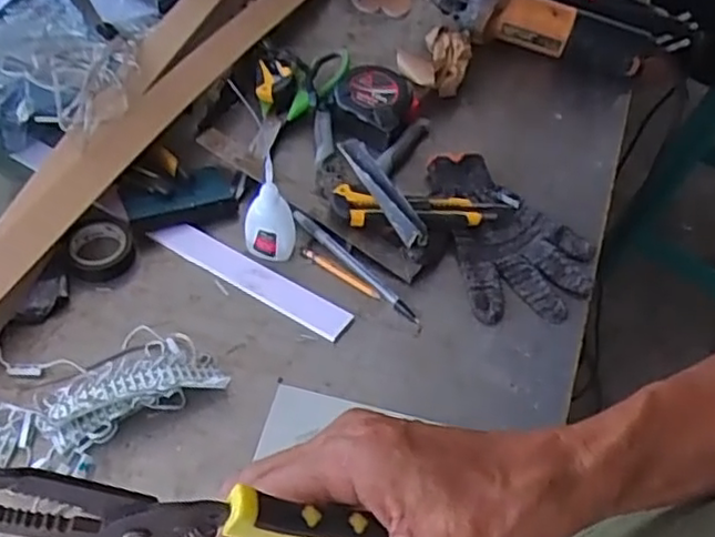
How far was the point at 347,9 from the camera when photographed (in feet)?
2.953

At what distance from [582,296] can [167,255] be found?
1.236 ft

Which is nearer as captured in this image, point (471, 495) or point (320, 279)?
point (471, 495)

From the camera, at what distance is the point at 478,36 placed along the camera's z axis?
0.845 meters

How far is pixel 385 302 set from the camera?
2.098 ft

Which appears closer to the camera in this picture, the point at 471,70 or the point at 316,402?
the point at 316,402

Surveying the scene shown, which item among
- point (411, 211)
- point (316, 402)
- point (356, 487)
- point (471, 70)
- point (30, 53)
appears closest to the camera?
point (356, 487)

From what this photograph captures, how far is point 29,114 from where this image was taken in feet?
2.218

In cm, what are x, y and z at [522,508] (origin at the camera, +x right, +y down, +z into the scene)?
(5.7, 8.2, 25.0)

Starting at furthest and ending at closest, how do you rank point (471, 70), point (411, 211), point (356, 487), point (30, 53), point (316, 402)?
1. point (471, 70)
2. point (30, 53)
3. point (411, 211)
4. point (316, 402)
5. point (356, 487)

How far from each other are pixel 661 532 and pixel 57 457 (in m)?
0.414

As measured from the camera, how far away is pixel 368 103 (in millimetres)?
739

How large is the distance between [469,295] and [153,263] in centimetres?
28.5

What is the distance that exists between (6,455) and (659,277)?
136.9 centimetres

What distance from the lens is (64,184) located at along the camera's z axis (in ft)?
2.063

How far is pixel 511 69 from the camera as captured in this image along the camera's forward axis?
33.50 inches

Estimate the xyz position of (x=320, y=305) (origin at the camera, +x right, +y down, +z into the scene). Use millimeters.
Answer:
(-32, 32, 632)

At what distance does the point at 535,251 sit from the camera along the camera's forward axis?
2.234 ft

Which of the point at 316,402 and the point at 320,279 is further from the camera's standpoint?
the point at 320,279

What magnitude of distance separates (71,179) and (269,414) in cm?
26.8

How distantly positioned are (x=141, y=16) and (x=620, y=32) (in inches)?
21.69

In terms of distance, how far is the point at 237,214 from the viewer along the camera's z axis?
0.687 m

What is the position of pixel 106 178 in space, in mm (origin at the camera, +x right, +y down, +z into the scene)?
(-220, -79, 641)
